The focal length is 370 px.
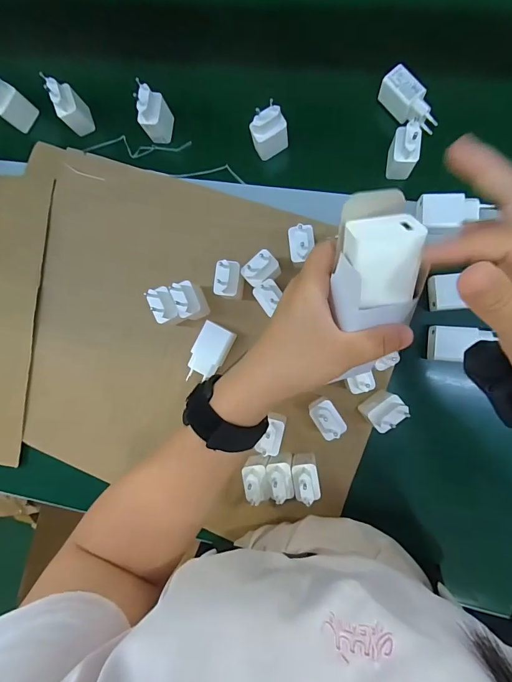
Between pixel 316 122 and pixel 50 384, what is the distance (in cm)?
55.2

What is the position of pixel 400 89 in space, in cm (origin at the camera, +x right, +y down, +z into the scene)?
(16.3, -28.5, 41.7)

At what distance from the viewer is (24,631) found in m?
0.194

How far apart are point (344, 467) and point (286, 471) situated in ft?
0.273

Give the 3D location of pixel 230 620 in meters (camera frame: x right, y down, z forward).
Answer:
(-0.013, 0.139, 0.182)

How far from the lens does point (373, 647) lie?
18.7 centimetres

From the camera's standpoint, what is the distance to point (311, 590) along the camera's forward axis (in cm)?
21.9

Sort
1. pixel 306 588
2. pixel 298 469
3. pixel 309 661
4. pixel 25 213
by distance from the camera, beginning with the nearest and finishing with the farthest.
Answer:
pixel 309 661
pixel 306 588
pixel 298 469
pixel 25 213

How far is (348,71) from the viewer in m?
0.543

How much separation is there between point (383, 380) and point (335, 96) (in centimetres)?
43.1

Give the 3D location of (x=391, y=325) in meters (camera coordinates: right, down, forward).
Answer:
(0.084, -0.010, 0.229)

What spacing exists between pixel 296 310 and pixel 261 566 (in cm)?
17.6

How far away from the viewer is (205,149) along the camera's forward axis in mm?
547

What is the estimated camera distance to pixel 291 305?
23.1cm

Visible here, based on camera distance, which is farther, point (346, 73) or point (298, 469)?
point (346, 73)

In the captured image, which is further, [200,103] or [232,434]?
[200,103]

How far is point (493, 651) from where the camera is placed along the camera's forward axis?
16.7 centimetres

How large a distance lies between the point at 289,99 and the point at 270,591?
610 millimetres

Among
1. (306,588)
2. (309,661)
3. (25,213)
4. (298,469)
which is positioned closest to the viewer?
(309,661)

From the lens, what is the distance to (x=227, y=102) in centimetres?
53.9

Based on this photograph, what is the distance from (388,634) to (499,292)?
18.0cm

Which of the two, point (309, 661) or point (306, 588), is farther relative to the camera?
point (306, 588)

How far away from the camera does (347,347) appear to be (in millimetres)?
227
